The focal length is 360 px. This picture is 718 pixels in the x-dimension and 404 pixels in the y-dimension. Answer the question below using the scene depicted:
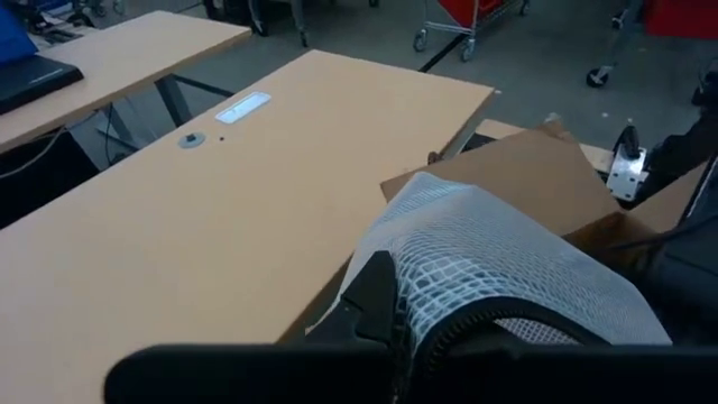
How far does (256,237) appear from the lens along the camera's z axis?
2.466 ft

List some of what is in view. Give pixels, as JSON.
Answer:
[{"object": "netting", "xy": [493, 269]}]

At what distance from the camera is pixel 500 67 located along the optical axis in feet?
9.25

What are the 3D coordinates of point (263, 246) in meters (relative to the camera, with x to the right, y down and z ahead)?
(-0.199, 0.083, 0.732)

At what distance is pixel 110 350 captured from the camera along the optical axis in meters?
0.59

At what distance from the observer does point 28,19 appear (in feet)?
6.07

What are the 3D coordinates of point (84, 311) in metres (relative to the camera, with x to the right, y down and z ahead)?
(-0.504, 0.193, 0.653)

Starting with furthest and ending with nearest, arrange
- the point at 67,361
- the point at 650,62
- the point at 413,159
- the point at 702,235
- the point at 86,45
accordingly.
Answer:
the point at 650,62, the point at 86,45, the point at 413,159, the point at 67,361, the point at 702,235

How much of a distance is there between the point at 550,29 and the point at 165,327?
3.83m

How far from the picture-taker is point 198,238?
0.76 m

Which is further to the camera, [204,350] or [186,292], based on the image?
[186,292]

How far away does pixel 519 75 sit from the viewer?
2.71 m

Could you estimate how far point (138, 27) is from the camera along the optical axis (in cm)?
175.1

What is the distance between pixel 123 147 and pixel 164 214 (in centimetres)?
187.0

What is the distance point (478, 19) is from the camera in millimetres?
2905

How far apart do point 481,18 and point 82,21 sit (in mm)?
2750

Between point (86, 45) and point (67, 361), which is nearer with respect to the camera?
point (67, 361)

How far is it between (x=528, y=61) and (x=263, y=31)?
100.43 inches
